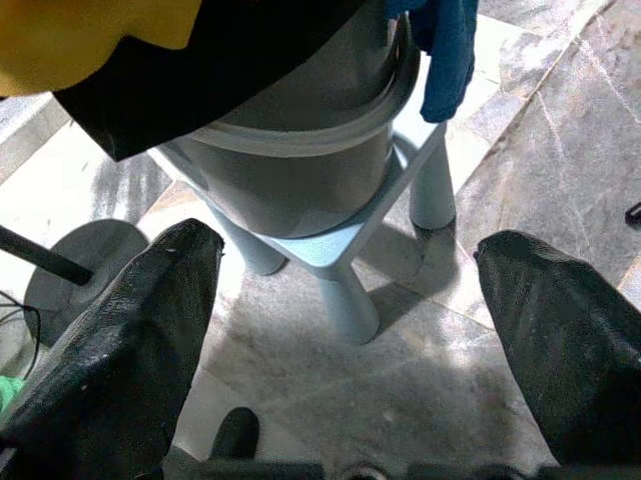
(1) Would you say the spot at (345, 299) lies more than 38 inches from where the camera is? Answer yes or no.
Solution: no
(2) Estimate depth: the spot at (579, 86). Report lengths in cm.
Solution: approx. 81.2 centimeters
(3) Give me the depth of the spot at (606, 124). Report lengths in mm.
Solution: approx. 762 millimeters
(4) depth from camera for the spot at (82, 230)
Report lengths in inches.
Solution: approx. 35.4 inches
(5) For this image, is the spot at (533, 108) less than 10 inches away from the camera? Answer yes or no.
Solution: no
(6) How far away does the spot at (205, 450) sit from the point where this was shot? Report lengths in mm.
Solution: approx. 659 millimeters
